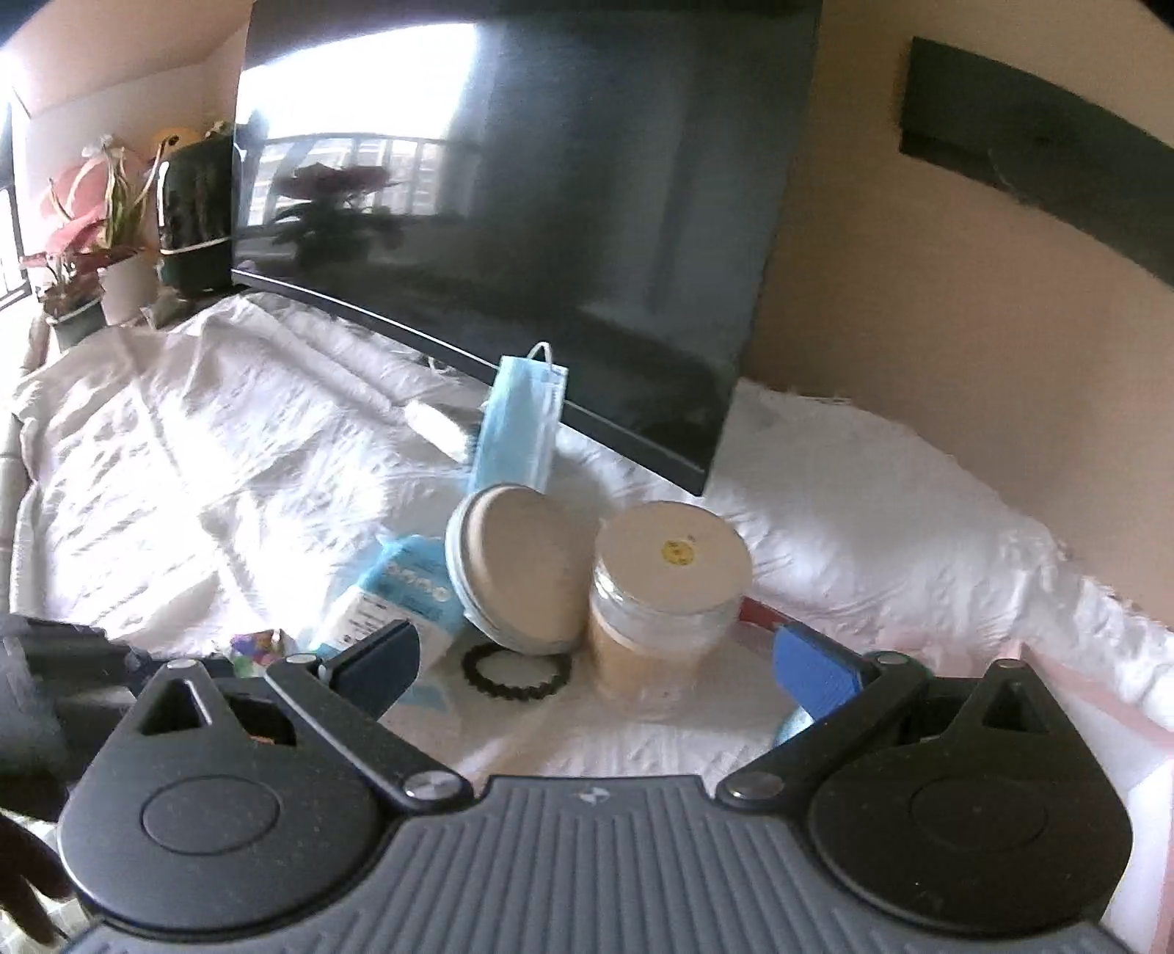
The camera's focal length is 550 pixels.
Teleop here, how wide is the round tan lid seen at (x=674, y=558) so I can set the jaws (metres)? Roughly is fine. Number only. 0.07
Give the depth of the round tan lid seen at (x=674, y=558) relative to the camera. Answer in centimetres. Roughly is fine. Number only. 25
